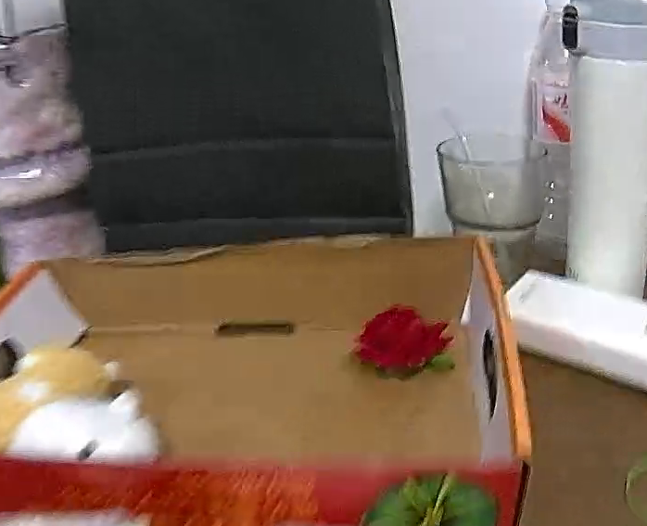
Report the depth value at the surface at (x=500, y=29). Use a full sentence. The range from the camera to the surface at (x=500, y=29) is 55.6 cm.
Depth reading at the surface at (x=564, y=265)? Use a full sentence. Measured from the camera, the surface at (x=564, y=265) is 55.0 cm away.
How far off is the surface at (x=467, y=484) from whoever took this picture? Use a full sentence. Looking through the camera, the surface at (x=467, y=484) is about 26.4 cm away.
At what distance from the camera does the surface at (x=256, y=50) appear? Use a full sentence. Relative to the camera, the surface at (x=256, y=50) sits at a depth of 49.5 cm.
distance from the surface at (x=500, y=29) to the surface at (x=241, y=513)? Use a full sentence. The 3D distance between the surface at (x=500, y=29) and the surface at (x=241, y=513) comes to 45.3 cm.
How far does the camera sit from the surface at (x=241, y=513)? Use a full sentence. Along the camera's viewing axis, the surface at (x=241, y=513) is 28.4 cm out.
What distance is there between the surface at (x=368, y=307) and the surface at (x=467, y=484)? Use a full sentence. The 3D distance between the surface at (x=368, y=307) and the surface at (x=467, y=484) comes to 23.2 cm.
Tell me the distance from the viewpoint to the surface at (x=595, y=156). Use a full sentence. The depth of the surface at (x=595, y=156) is 44.7 cm.
